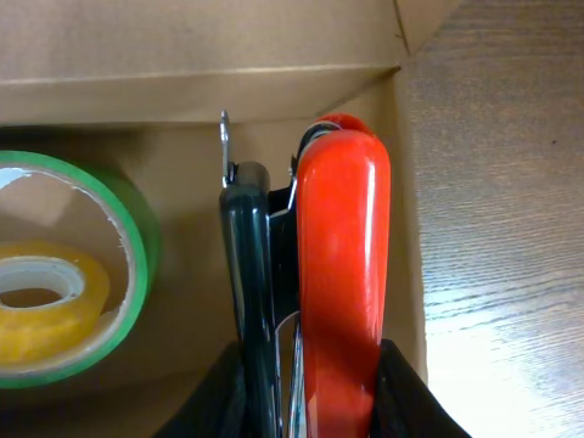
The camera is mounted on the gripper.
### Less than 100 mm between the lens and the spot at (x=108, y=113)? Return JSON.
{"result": false}

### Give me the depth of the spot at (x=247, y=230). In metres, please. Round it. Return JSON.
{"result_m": 0.07}

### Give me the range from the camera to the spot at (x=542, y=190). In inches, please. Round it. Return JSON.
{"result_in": 10}

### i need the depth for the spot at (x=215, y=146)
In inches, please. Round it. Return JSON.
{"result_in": 8}

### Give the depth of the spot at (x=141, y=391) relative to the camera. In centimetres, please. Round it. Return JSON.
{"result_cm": 21}

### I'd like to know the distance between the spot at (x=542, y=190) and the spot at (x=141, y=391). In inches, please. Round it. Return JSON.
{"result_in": 11}

